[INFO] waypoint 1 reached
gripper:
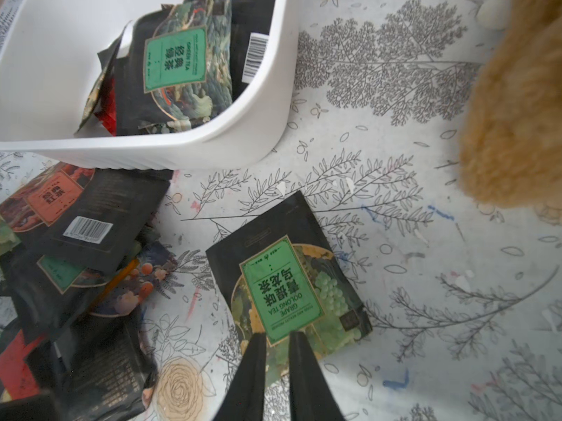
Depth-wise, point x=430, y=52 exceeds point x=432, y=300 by 30mm.
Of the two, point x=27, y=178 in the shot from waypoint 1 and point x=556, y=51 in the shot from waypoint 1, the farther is point x=27, y=178 in the shot from waypoint 1.
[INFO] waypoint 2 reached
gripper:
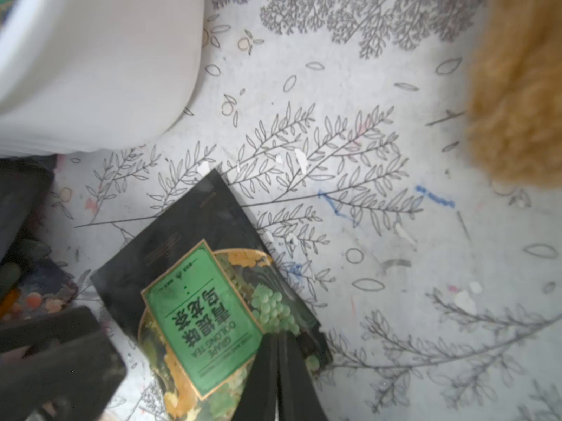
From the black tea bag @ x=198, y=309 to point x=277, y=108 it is 89mm.
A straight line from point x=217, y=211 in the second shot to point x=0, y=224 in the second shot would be 119mm long.
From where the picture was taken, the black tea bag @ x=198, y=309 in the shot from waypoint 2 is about 103mm away.
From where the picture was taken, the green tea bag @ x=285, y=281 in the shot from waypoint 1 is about 147mm away.
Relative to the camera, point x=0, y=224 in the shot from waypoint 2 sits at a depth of 121mm.
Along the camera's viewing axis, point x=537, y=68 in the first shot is 74mm out.
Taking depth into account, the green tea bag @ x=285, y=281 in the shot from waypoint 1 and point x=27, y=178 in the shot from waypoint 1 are 309mm apart.
